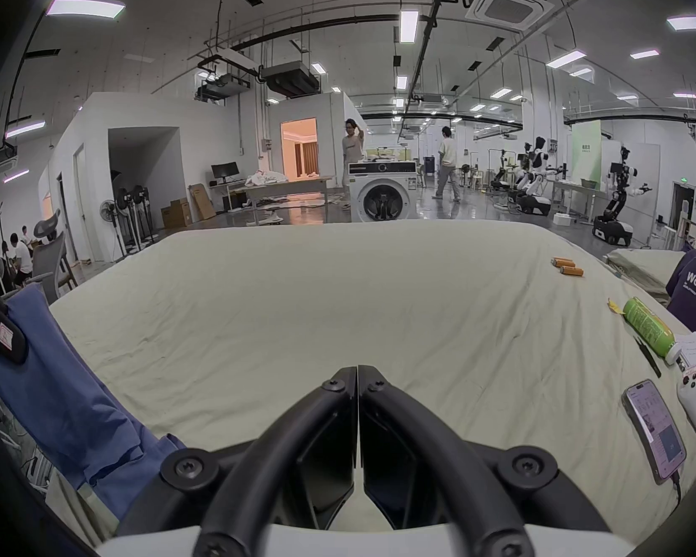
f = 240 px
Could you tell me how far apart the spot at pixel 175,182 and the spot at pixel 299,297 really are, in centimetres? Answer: 607.3 centimetres
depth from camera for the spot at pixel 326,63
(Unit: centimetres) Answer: 619.4 centimetres
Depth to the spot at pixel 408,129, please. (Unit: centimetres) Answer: 664.0 centimetres
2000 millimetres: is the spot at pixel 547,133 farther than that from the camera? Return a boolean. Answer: true
